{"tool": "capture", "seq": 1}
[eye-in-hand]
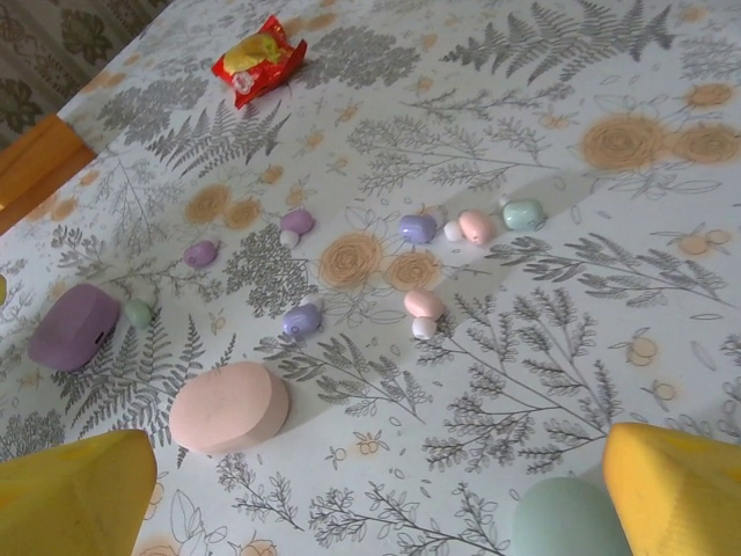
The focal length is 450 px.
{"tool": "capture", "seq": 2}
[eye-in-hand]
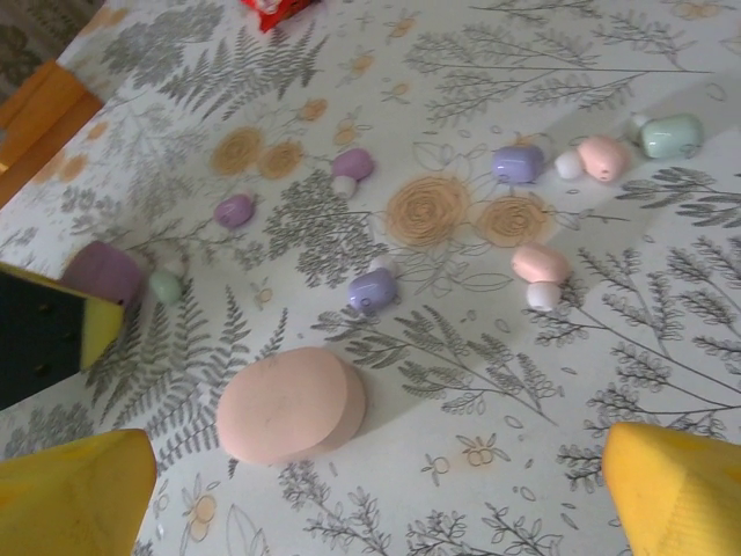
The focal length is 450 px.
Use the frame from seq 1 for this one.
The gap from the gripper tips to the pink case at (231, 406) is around 147 millimeters.
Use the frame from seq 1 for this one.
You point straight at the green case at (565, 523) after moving 65 millimeters to the right and 69 millimeters down.
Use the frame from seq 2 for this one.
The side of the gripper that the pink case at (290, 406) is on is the left.
